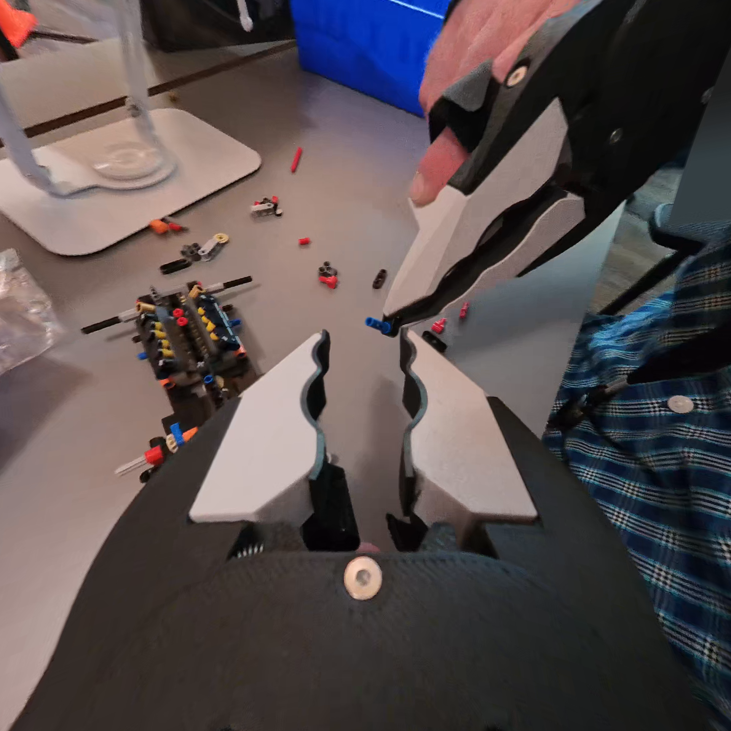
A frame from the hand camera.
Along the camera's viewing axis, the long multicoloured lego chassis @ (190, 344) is 197 millimetres out.
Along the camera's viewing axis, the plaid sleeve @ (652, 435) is 190 millimetres out.
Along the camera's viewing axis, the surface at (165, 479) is 69 millimetres out.
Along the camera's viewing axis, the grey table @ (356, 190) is 349 millimetres out.
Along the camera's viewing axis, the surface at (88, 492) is 178 millimetres out.
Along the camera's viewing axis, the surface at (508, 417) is 86 millimetres out.
